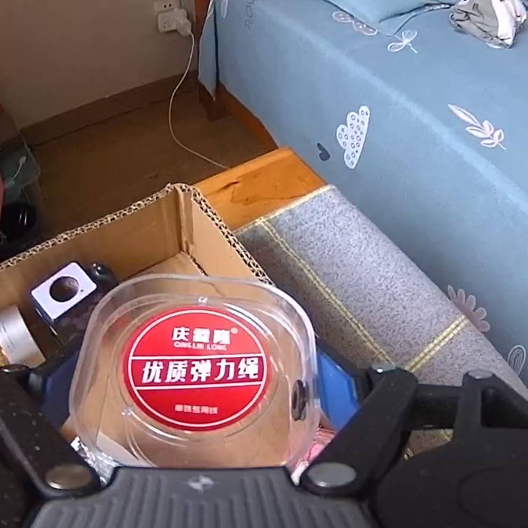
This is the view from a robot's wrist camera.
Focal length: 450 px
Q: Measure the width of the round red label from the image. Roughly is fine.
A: about 4cm
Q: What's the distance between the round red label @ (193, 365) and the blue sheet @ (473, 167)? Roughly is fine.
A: about 60cm
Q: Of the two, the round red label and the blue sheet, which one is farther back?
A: the blue sheet
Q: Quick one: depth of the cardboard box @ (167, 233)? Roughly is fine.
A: about 29cm
